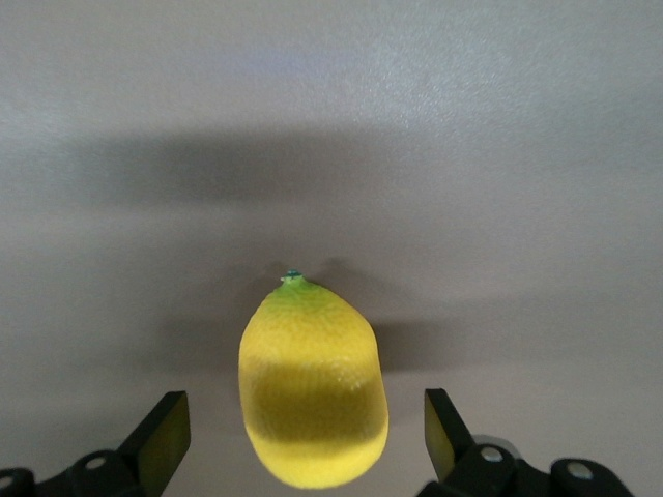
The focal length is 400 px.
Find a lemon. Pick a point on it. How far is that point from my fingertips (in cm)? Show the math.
Where the fingertips would meet: pixel (307, 396), depth ≈ 16.4 cm
Lemon: pixel (312, 388), depth ≈ 13.9 cm
Ahead = object depth - fingertip depth = 13.9 - 16.4 = -2.5 cm
Right of the fingertips ≈ 0.3 cm
Down from the fingertips ≈ -1.1 cm
Total distance = √(ahead² + right² + down²) = √((-2.5)² + 0.3² + (-1.1)²) = 2.7 cm
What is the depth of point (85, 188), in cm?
17.0
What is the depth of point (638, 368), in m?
0.189
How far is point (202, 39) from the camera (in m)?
0.152
